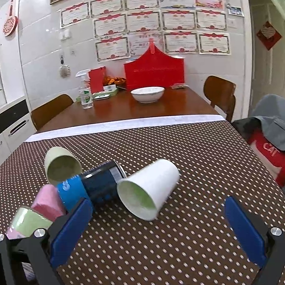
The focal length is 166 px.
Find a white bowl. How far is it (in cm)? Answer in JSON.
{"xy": [148, 94], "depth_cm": 73.4}
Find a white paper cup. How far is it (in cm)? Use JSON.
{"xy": [148, 188], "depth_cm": 21.6}
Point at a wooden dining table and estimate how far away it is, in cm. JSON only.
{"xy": [130, 106], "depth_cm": 74.3}
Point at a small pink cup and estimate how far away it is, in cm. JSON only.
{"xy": [49, 203], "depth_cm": 20.7}
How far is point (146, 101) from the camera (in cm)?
75.6
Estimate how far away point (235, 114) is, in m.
1.405
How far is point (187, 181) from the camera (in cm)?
31.0
